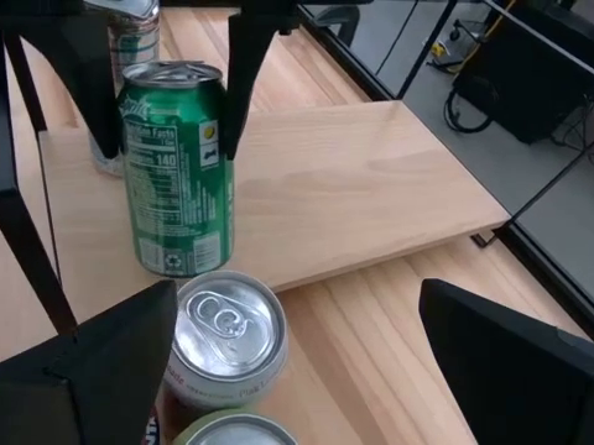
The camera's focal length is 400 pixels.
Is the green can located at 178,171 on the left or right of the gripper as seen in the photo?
left
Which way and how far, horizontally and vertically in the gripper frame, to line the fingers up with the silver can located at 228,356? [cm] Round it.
left 3 cm, down 6 cm
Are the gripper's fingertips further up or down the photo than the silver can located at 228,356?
up
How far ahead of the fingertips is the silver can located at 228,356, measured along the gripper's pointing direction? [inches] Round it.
2 in
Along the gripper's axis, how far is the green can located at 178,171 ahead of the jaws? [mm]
114 mm
